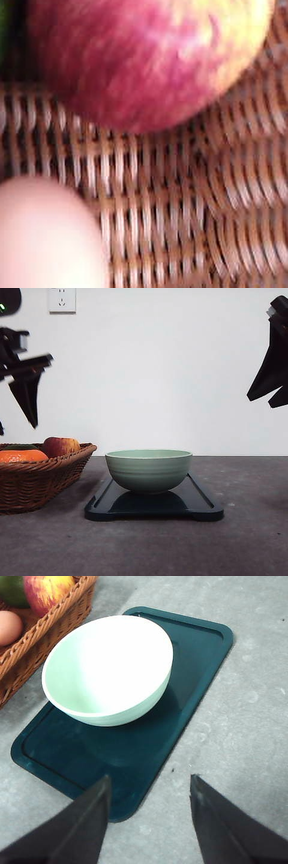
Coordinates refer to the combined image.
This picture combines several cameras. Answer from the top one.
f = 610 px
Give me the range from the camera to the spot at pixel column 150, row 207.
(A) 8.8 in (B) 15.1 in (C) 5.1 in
A
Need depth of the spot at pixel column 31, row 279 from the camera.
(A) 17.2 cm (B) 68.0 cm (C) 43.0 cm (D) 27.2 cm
A
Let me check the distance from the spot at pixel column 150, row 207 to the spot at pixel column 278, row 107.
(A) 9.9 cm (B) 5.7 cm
B
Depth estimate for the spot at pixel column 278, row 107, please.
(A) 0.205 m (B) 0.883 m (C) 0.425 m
A
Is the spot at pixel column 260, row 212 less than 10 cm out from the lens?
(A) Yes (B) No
B
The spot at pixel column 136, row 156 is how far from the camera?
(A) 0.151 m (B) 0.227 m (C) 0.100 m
B
